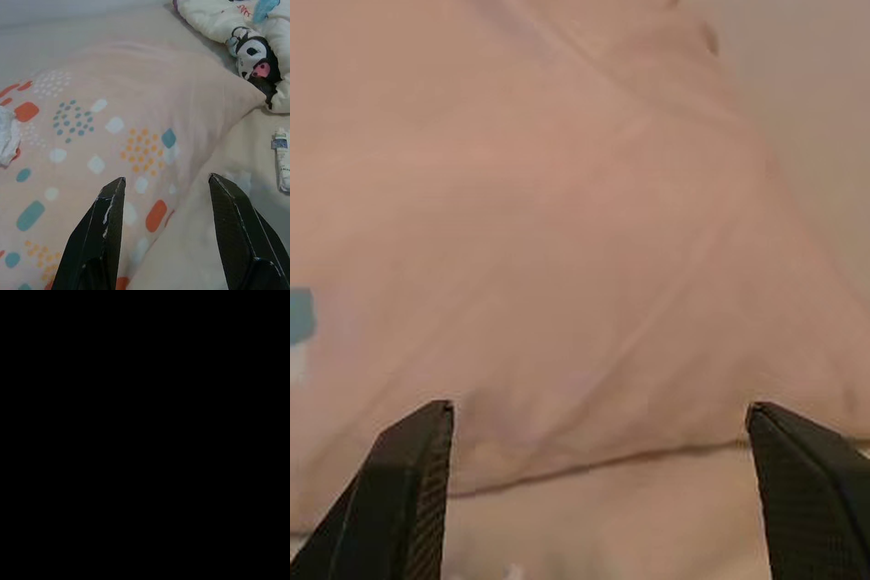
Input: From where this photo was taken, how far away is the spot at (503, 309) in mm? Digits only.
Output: 271
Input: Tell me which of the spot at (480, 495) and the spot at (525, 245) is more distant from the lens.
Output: spot at (480, 495)
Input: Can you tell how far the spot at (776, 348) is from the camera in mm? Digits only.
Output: 304
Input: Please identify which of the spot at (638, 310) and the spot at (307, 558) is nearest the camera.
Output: spot at (307, 558)
